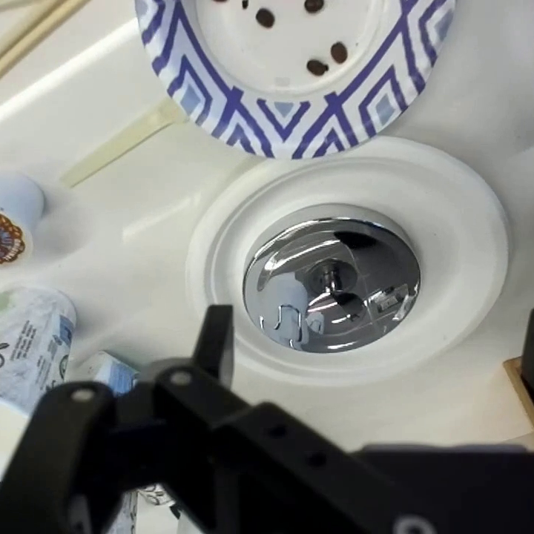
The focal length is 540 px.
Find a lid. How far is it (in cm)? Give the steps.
Pixel: (332, 273)
Endpoints: (246, 270), (418, 288)
Size in the image = sqrt((418 - 246)**2 + (288 - 270)**2) = 173 px
Physical size ~ 12.5 cm
Distance from the camera = focal length * physical size / size in the image = 540 * 12.5 / 173 = 39.0 cm
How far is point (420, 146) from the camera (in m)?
0.32
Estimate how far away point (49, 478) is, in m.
0.09
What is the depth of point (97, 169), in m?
0.34
